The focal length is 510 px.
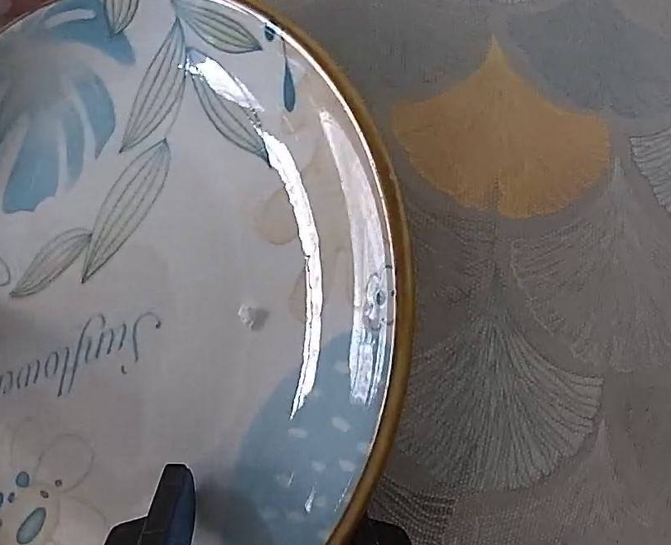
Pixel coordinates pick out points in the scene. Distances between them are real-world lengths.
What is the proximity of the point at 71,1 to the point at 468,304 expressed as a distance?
0.150 m

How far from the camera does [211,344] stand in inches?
5.42

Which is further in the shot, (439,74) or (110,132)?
(110,132)

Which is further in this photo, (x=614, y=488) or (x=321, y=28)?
(x=321, y=28)

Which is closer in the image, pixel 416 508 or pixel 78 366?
pixel 416 508

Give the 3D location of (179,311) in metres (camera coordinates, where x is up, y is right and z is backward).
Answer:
(-0.011, -0.045, -0.143)

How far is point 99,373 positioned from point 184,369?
32 mm

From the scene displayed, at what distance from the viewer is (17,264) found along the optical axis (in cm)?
16.1

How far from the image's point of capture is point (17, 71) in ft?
0.498

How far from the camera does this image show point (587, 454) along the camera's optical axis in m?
0.111

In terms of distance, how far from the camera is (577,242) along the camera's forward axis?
121mm

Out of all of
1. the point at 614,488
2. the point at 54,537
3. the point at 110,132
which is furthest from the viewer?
the point at 110,132

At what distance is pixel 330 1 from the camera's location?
144mm

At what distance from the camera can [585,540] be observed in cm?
10.7

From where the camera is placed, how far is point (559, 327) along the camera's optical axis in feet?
0.388

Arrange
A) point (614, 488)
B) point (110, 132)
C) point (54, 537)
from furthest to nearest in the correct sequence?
point (110, 132) → point (54, 537) → point (614, 488)

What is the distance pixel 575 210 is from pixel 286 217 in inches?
2.98

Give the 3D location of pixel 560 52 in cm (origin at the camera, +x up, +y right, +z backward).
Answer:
(6.6, 6.8, -13.1)

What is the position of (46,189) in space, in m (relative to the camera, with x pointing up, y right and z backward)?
(0.034, -0.102, -0.163)

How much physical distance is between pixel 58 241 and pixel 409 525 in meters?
0.144

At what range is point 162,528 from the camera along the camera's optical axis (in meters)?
0.086

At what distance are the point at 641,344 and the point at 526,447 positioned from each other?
0.041 meters

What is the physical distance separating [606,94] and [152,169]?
139 mm
